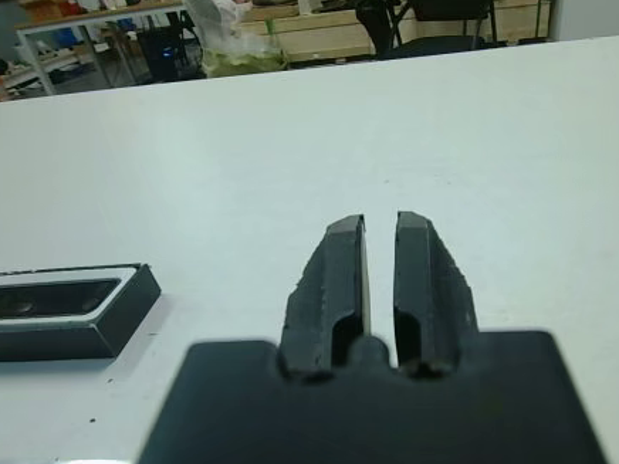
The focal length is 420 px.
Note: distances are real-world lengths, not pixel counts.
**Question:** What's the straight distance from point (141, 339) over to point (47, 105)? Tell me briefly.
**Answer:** Point (141, 339) and point (47, 105) sit about 0.656 meters from each other.

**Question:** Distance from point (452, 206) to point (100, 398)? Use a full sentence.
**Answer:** The actual distance between point (100, 398) and point (452, 206) is close to 0.216 meters.

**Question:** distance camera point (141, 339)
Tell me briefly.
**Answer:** The range from the camera to point (141, 339) is 0.226 meters.

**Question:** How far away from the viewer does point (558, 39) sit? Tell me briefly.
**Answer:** Point (558, 39) is at a depth of 2.207 meters.

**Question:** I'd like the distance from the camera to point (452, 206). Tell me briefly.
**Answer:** Point (452, 206) sits 0.268 meters from the camera.

